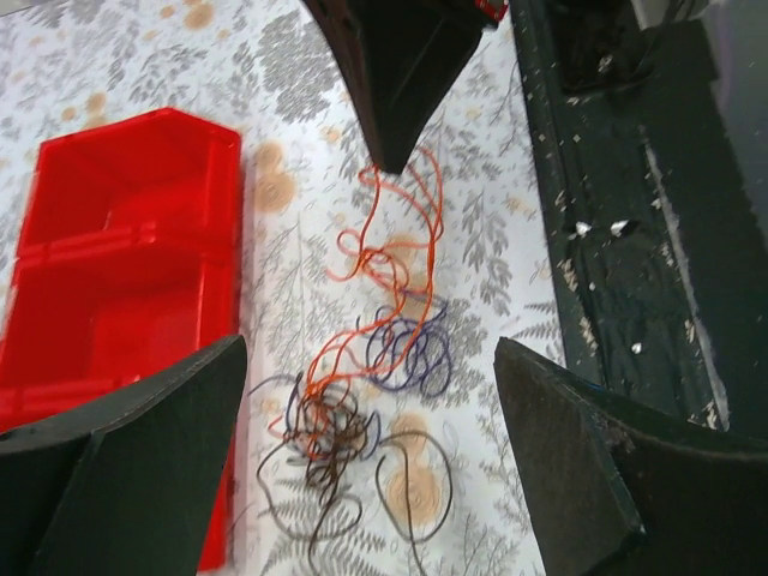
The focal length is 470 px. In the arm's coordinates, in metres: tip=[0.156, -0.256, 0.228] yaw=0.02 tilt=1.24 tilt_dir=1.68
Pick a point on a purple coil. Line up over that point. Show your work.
Purple coil: pixel (431, 360)
Spot straight below the gripper: (449, 415)
Offset right in the picture ~ -0.011 m
Offset up in the picture ~ 0.040 m
Picture right, in the arm's axes = (cos(yaw), sin(yaw)) = (cos(0.02), sin(0.02)) = (1.000, 0.020)
Picture up, in the arm's axes = (-sin(yaw), cos(yaw)) = (-0.020, 1.000)
Move = offset right * picture right + offset up * picture up = -0.011 * (1.000, 0.020) + 0.040 * (-0.020, 1.000) = (-0.012, 0.040) m
Target = tip + move = (0.156, -0.256) + (-0.012, 0.040) = (0.144, -0.216) m
Distance to move = sqrt((-0.012)**2 + 0.040**2) = 0.042 m
Lined up to begin with (within 0.02 m)? 0.042 >= 0.02, so no
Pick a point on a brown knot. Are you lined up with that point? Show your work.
Brown knot: pixel (322, 423)
Spot straight below the gripper: (449, 415)
Offset right in the picture ~ -0.097 m
Offset up in the picture ~ -0.004 m
Picture right, in the arm's axes = (cos(yaw), sin(yaw)) = (cos(0.02), sin(0.02)) = (1.000, 0.020)
Picture up, in the arm's axes = (-sin(yaw), cos(yaw)) = (-0.020, 1.000)
Move = offset right * picture right + offset up * picture up = -0.097 * (1.000, 0.020) + (-0.004) * (-0.020, 1.000) = (-0.097, -0.006) m
Target = tip + move = (0.156, -0.256) + (-0.097, -0.006) = (0.059, -0.262) m
Distance to move = sqrt((-0.097)**2 + (-0.006)**2) = 0.097 m
Lined up (within 0.02 m)? 0.097 >= 0.02, so no
